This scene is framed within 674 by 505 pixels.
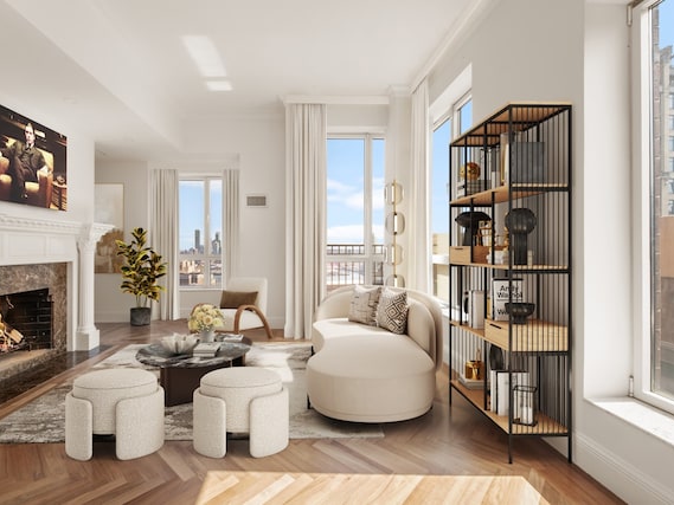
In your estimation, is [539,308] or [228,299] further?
[228,299]

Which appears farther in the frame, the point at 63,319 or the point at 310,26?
the point at 63,319

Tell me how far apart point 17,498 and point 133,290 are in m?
5.09

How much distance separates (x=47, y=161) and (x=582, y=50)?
14.9 feet

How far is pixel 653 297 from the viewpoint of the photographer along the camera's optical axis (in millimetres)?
2494

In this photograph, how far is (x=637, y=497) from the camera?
2.18 meters

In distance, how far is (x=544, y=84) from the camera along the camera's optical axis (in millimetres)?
3005

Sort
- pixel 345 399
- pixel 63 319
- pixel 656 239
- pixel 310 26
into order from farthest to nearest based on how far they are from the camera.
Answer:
1. pixel 63 319
2. pixel 310 26
3. pixel 345 399
4. pixel 656 239

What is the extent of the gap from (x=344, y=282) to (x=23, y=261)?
3991 millimetres

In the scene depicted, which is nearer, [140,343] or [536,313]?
[536,313]

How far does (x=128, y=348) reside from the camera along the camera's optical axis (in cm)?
550

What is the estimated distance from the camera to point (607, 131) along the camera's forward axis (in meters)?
2.58

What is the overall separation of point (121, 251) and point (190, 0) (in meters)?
4.39

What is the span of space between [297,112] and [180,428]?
14.5 ft

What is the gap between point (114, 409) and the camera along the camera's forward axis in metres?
2.65

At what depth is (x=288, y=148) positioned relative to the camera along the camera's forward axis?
21.1 ft

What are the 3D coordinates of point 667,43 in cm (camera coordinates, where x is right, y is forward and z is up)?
(151, 236, 96)

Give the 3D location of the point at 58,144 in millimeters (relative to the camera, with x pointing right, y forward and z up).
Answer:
(-2786, 4960, 1079)

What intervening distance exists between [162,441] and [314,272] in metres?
3.79

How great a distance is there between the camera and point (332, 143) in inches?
277

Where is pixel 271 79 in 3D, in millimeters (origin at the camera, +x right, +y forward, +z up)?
(-745, 5733, 1973)

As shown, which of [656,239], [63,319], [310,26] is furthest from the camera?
[63,319]

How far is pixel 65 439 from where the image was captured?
8.90ft
